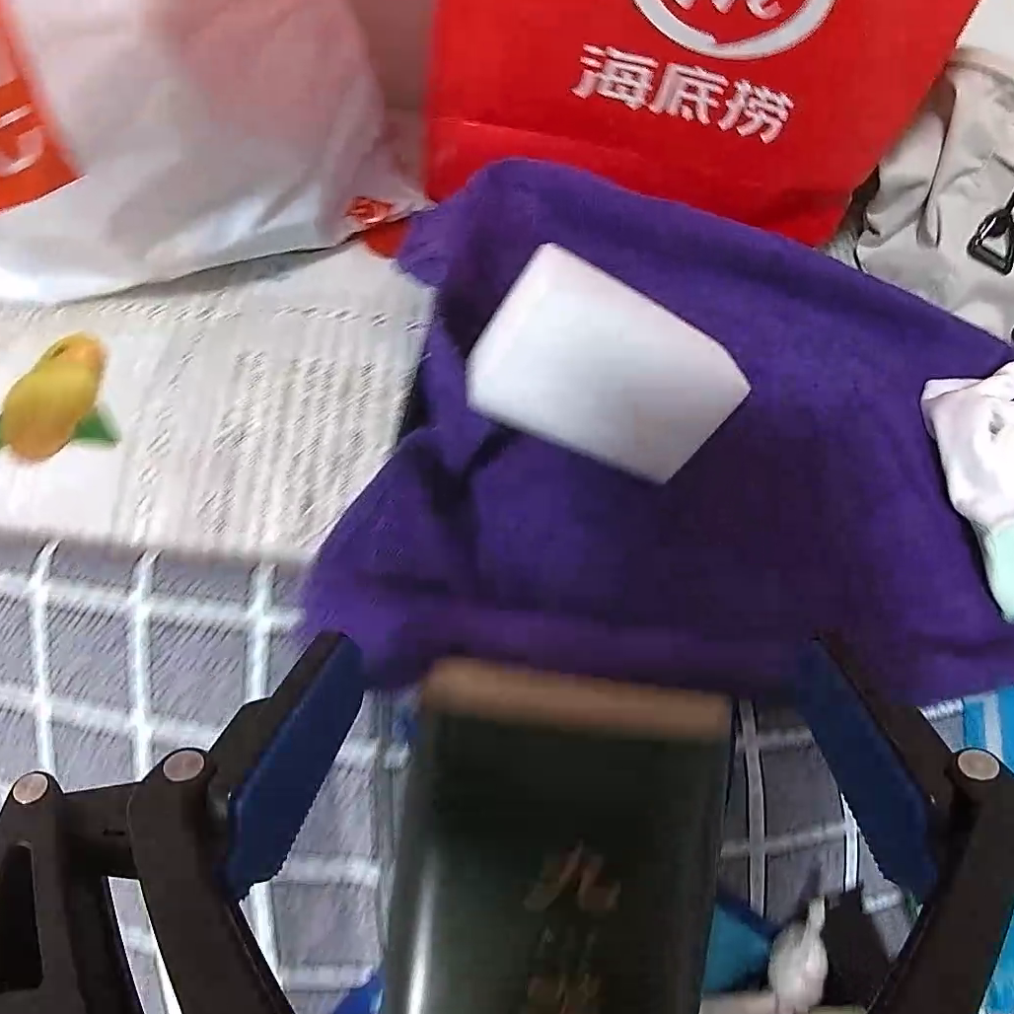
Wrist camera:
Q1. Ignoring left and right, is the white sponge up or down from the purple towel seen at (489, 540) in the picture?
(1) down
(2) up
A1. 2

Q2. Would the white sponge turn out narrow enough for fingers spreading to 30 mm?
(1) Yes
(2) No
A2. 2

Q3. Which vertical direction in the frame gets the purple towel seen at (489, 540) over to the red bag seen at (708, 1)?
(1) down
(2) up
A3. 2

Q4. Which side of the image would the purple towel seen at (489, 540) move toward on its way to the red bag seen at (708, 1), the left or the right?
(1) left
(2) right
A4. 2

